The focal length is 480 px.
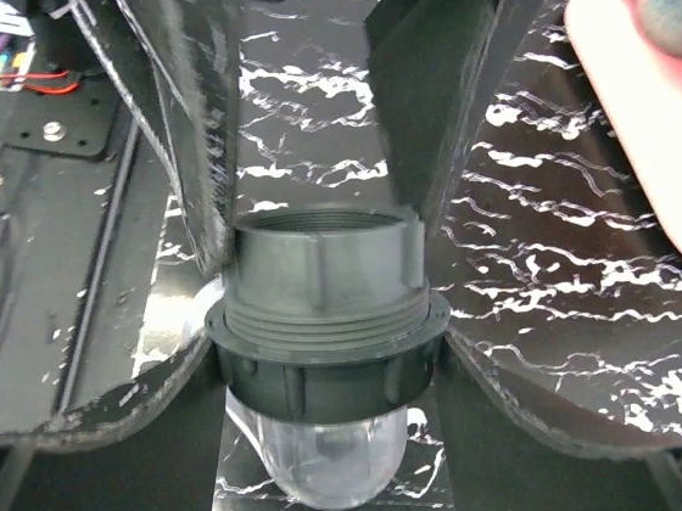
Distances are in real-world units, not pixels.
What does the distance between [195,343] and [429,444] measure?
0.827ft

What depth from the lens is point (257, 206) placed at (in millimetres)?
378

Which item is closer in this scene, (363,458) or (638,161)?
(363,458)

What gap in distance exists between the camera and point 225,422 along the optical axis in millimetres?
310

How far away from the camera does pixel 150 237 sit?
0.356m

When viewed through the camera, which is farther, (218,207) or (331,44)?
(331,44)

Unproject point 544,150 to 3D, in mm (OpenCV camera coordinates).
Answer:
(199, -102, 466)

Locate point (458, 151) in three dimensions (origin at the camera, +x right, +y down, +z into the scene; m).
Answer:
(0.032, -0.028, 0.132)

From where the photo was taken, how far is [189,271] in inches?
13.63

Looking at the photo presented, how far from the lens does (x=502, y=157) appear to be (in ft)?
1.479

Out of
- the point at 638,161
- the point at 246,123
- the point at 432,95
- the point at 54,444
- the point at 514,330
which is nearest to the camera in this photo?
the point at 54,444

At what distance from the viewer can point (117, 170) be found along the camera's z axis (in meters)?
0.368

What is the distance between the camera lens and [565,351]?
0.381 m

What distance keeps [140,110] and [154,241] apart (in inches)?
10.05

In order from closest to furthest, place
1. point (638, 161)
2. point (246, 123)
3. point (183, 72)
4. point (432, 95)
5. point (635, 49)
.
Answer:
point (183, 72), point (432, 95), point (246, 123), point (638, 161), point (635, 49)

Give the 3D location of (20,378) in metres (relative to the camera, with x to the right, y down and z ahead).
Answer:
(-0.202, 0.078, 0.295)

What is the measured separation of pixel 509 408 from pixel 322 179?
332 millimetres

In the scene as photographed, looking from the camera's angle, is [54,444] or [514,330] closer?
[54,444]

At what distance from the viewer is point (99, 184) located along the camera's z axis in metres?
0.357

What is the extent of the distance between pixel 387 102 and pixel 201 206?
74 millimetres

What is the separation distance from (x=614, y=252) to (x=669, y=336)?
0.085m

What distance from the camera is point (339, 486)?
12.8 centimetres

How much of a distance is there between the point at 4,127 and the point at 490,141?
407 millimetres
